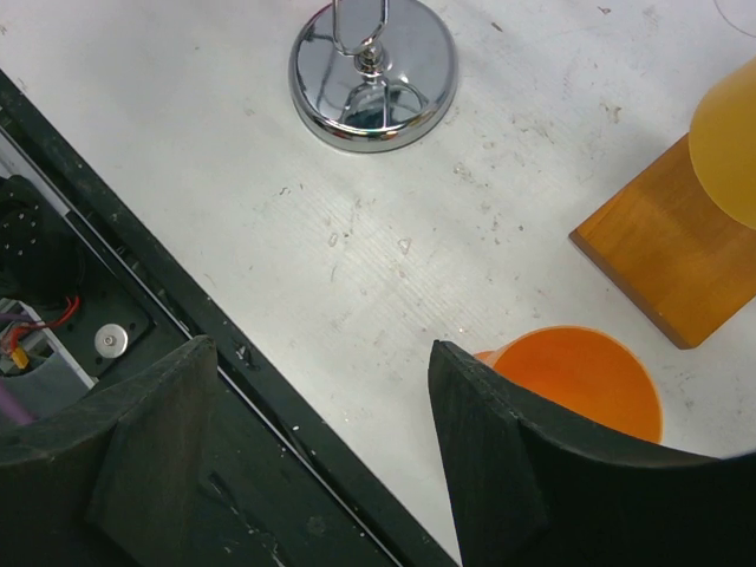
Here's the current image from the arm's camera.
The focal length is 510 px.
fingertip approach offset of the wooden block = 17 cm
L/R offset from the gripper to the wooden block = 27 cm to the right
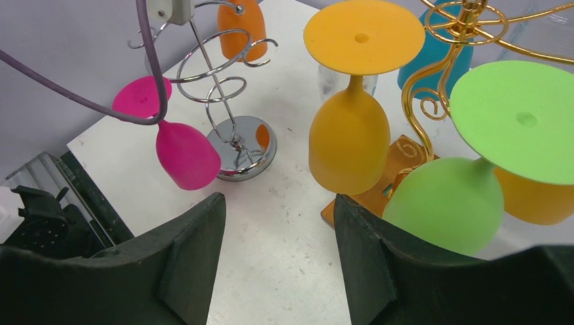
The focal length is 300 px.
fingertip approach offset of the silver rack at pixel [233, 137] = 32 cm
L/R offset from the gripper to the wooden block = 15 cm to the right
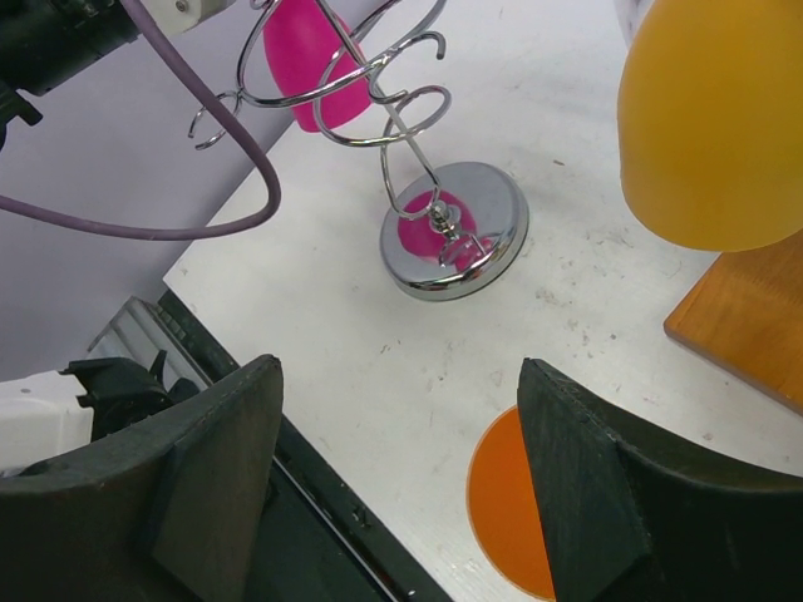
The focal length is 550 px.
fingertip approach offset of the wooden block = 13 cm
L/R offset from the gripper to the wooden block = 24 cm to the right
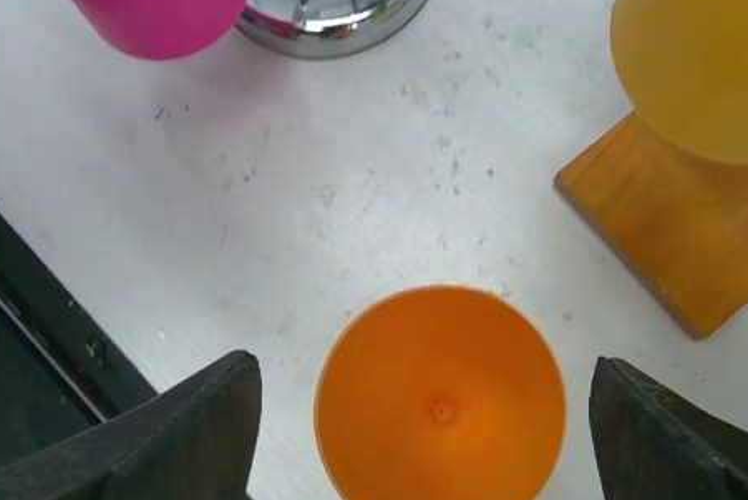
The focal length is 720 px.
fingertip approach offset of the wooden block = 19 cm
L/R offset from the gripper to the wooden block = 15 cm to the right
